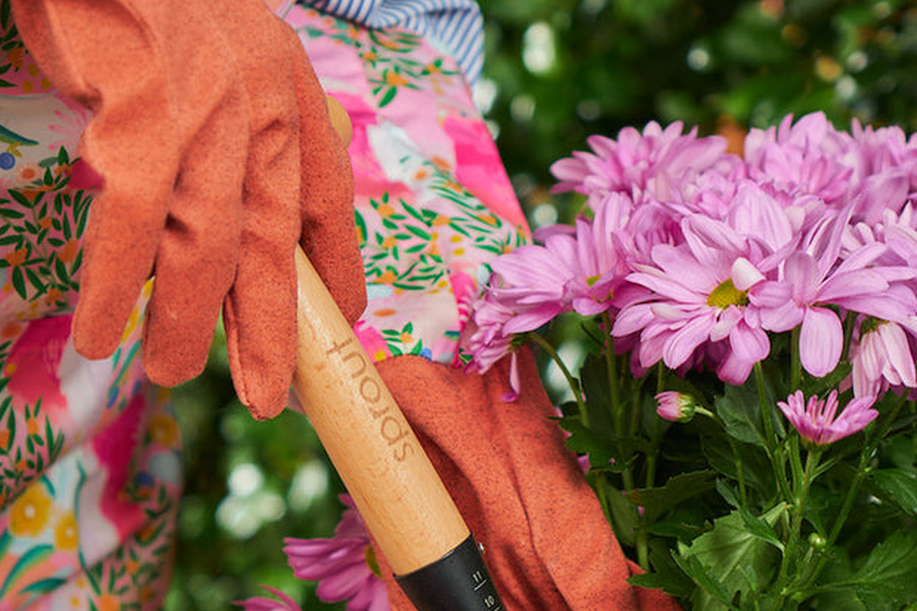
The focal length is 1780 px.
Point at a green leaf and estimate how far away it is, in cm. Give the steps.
Pixel: (729, 557)
Edges: (697, 582), (766, 528)
Apparent size = √((766 − 697)² + (582 − 528)²) = 88 px
True size ≈ 2.8 cm
Distance from the camera = focal length × true size ÷ apparent size = 1780 × 2.8 ÷ 88 = 56.6 cm
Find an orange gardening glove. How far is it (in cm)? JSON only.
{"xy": [530, 555], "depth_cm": 64.4}
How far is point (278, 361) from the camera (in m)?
0.559
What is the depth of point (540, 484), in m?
0.648
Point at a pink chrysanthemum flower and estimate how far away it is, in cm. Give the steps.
Pixel: (707, 290)
Edges: (645, 369), (772, 201)
Apparent size = √((772 − 645)² + (369 − 201)²) = 211 px
True size ≈ 6.9 cm
Distance from the camera = focal length × true size ÷ apparent size = 1780 × 6.9 ÷ 211 = 58.2 cm
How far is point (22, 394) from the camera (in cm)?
73.5
